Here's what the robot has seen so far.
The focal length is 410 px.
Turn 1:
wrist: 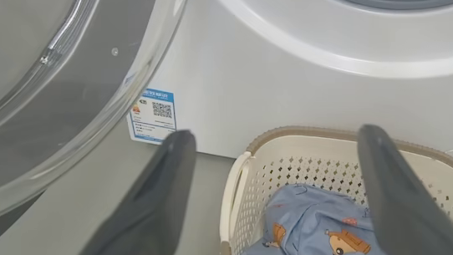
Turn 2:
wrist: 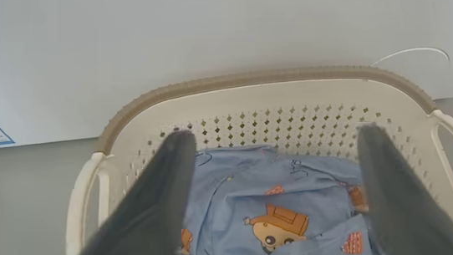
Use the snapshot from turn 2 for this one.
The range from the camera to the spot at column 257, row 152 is 0.406m.
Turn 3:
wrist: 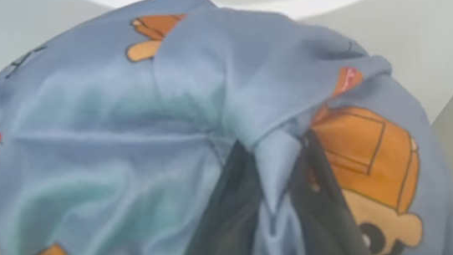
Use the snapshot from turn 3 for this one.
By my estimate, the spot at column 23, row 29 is 0.348m from the camera.
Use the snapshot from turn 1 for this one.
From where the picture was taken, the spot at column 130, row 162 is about 0.609m away.
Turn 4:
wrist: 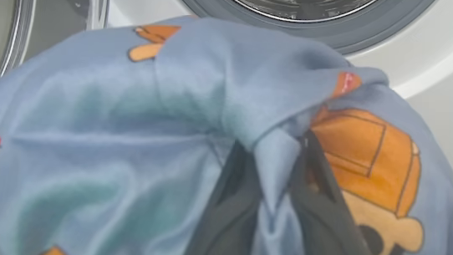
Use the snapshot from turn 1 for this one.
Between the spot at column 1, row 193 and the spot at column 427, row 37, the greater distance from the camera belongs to the spot at column 427, row 37.
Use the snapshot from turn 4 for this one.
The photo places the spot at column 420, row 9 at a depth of 0.395m.
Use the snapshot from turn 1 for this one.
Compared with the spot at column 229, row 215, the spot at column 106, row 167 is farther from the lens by 0.203m.
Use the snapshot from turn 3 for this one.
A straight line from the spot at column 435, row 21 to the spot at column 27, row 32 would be 0.355m long.
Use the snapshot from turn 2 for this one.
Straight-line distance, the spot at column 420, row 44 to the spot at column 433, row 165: 0.112m.
